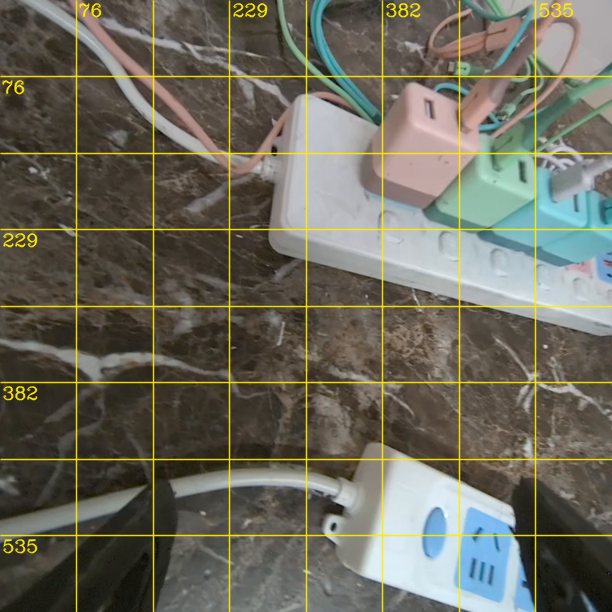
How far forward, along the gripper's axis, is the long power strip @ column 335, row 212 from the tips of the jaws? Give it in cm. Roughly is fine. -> 11 centimeters
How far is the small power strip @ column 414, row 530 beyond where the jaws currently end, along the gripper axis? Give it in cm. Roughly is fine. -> 4 centimeters
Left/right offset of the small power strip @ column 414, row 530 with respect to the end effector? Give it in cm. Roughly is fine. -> right 3 centimeters
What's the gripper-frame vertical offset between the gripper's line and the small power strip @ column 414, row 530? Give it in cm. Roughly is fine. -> down 7 centimeters
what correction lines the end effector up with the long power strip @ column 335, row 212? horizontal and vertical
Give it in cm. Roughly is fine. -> left 0 centimeters; up 5 centimeters
